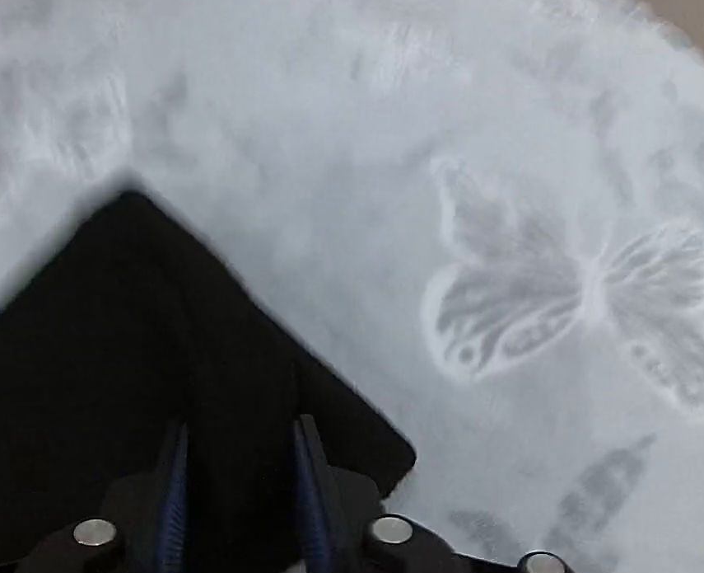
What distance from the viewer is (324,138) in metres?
0.214

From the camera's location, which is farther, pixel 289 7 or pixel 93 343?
pixel 289 7

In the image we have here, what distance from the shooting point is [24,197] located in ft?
0.662

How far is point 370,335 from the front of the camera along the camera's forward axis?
0.530 feet

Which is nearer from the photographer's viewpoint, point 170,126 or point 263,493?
point 263,493

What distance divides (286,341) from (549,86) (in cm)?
19.4

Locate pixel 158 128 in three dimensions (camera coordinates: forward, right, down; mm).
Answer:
(224, -89, -77)

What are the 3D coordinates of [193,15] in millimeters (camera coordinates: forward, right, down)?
(296, -97, -183)

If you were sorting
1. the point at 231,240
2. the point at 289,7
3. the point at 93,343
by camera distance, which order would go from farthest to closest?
the point at 289,7 > the point at 231,240 > the point at 93,343

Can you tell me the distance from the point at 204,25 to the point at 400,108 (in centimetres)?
15.1

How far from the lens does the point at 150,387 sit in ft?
0.468

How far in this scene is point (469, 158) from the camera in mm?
207

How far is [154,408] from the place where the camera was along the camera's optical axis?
0.456 ft

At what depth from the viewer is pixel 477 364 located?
15.6 cm

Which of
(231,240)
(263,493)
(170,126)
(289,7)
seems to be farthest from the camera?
(289,7)

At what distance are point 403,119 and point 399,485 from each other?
155 mm

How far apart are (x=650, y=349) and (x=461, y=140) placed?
115mm

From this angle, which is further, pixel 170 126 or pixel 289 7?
pixel 289 7

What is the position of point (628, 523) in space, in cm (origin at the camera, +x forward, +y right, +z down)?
(12.6, 8.7, 6.7)

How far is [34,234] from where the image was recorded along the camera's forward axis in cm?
18.8

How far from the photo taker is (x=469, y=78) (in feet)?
0.792

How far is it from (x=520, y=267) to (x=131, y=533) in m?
0.149

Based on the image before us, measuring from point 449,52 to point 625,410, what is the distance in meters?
0.199
